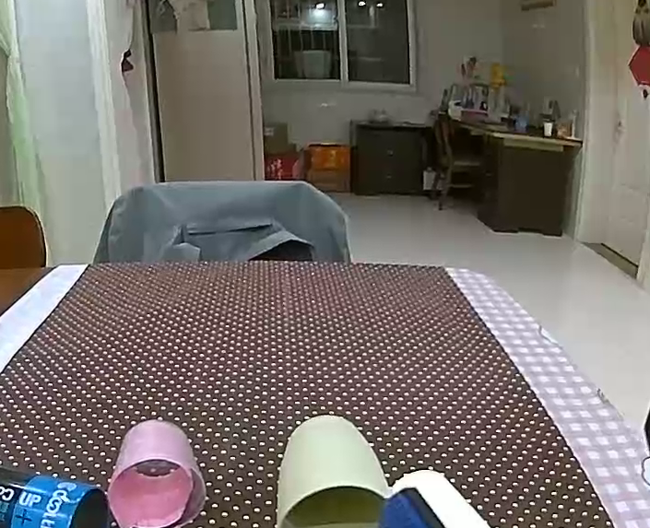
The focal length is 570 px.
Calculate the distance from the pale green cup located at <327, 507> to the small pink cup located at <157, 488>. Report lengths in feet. ~0.4 ft
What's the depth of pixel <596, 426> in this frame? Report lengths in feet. ~1.8 ft
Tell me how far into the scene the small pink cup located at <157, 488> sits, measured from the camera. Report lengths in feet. ~1.2 ft
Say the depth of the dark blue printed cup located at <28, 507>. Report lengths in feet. ~1.0 ft
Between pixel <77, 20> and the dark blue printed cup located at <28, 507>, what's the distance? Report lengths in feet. ~7.9 ft
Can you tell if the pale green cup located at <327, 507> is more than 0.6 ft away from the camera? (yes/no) yes
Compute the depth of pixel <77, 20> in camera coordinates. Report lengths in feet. ~7.1 ft
